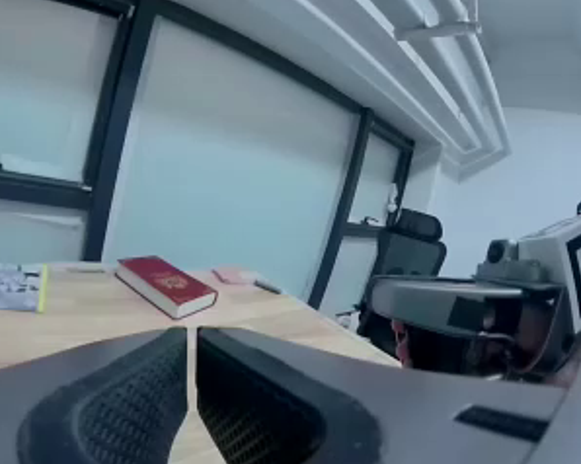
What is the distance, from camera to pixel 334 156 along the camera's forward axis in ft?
7.042

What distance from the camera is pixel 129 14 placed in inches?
32.75

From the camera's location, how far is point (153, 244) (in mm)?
1309

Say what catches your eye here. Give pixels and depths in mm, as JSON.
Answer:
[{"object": "red book", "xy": [164, 287], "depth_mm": 755}]

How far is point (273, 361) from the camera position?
0.296ft

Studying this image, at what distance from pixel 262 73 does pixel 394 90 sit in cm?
96.2

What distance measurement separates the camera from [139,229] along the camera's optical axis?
1.232 m

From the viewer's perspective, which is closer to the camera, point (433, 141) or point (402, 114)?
point (402, 114)

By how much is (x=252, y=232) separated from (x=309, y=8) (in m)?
1.239

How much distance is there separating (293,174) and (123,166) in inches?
42.32

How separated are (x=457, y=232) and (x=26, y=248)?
4117mm

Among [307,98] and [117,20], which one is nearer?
[117,20]

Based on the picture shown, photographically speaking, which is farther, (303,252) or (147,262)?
(303,252)

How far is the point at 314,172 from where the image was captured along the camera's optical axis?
2.033 m

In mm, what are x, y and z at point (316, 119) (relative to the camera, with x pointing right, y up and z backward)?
(199, 729, -1911)

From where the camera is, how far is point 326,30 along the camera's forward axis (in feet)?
4.222

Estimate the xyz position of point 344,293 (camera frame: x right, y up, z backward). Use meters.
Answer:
(0.500, -0.564, -2.850)

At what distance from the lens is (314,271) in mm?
2380
